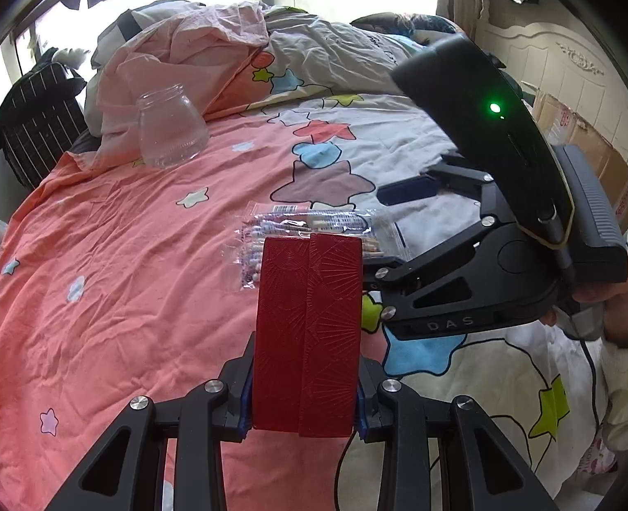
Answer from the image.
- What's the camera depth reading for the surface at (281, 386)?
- 3.0 inches
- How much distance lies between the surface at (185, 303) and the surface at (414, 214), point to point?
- 8.1 inches
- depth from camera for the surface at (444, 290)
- 3.8 inches
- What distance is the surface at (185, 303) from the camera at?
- 6.3 inches
